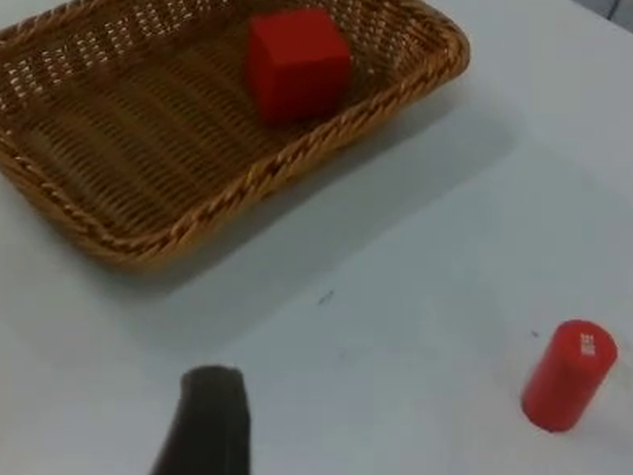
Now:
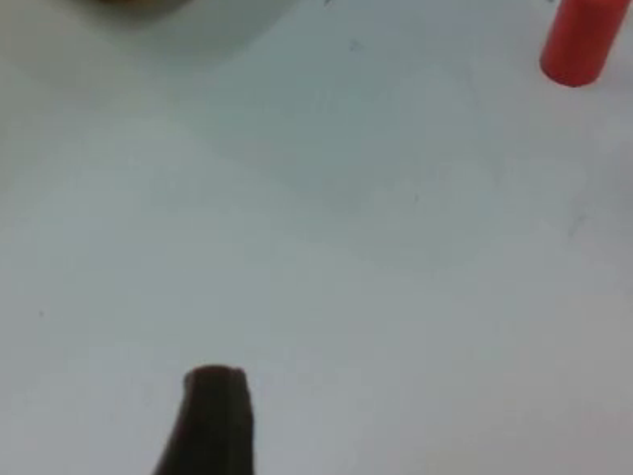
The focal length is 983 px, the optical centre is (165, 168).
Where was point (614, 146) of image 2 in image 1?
out of view
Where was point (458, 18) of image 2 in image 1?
[446, 340]
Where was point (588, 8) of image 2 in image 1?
[569, 370]
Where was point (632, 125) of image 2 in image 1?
out of view
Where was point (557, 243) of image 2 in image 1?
out of view
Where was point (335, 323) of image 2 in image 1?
out of view
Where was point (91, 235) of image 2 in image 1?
out of view
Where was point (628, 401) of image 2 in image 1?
out of view
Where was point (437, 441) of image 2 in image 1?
out of view
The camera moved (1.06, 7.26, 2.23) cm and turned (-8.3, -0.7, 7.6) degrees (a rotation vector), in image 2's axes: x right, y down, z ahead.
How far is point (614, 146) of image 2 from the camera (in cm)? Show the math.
Match in image 1: out of view, so can't triangulate
Depth by eye ≈ 47.1 cm
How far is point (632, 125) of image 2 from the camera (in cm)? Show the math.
Match in image 1: out of view, so can't triangulate
Depth by eye ≈ 47.8 cm
